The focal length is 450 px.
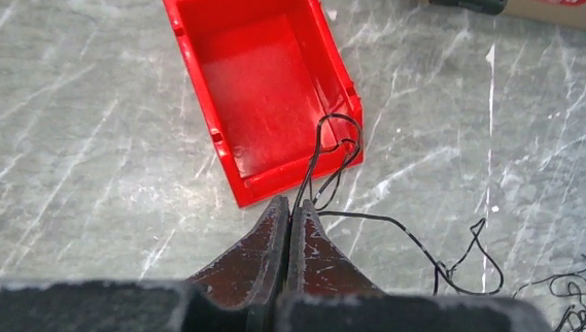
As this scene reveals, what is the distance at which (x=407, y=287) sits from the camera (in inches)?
16.74

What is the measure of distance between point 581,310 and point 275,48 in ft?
1.34

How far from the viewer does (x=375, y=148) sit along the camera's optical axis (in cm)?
43.8

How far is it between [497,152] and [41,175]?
439mm

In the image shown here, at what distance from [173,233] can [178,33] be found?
0.17 metres

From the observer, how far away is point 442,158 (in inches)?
17.50

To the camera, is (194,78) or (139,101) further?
(139,101)

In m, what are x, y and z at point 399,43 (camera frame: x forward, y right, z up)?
(0.454, 0.111, 0.127)

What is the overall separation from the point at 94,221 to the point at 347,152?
0.762 feet

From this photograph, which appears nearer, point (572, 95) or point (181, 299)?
point (181, 299)

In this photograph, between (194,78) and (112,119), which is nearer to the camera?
(194,78)

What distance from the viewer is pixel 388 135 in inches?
17.36

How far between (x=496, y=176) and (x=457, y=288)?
0.12 metres

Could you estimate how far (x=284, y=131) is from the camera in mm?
427

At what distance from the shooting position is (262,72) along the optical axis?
43.2 cm

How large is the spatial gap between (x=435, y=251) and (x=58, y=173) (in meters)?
0.36

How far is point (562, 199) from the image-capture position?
454mm

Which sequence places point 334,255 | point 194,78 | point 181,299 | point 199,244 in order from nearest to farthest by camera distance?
point 181,299
point 334,255
point 194,78
point 199,244

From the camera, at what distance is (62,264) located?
0.40 meters

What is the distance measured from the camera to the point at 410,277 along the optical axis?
0.43m

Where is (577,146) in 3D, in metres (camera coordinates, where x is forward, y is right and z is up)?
(0.463, 0.308, 0.021)

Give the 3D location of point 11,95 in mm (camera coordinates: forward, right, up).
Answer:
(406, -252, 64)

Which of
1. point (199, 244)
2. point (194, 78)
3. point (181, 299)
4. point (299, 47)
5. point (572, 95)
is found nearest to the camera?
point (181, 299)
